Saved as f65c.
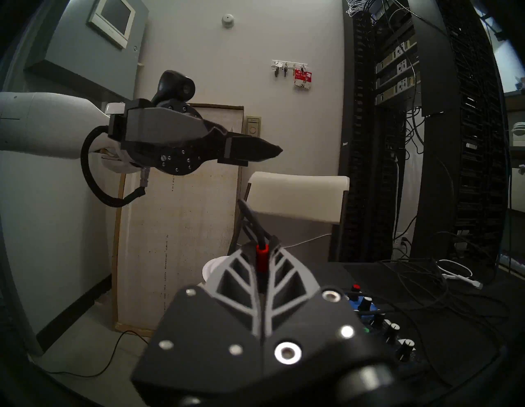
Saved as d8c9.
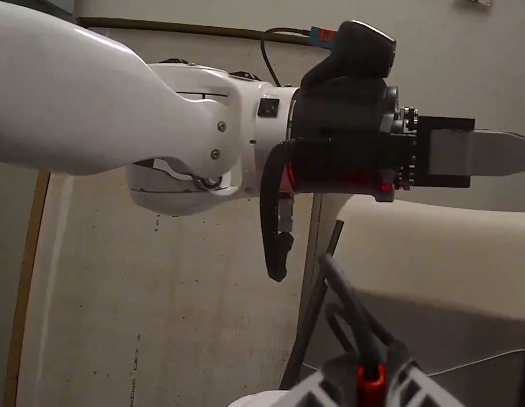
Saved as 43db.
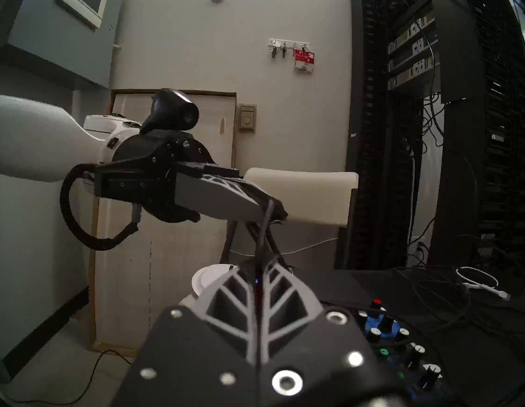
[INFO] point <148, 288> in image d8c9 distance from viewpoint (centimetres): 105.6
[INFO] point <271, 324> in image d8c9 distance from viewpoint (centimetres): 100.2
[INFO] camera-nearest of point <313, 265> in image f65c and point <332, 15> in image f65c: point <313, 265> in image f65c
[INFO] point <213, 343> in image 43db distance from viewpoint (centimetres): 6.3
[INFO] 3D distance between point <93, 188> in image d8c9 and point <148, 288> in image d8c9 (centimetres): 25.9
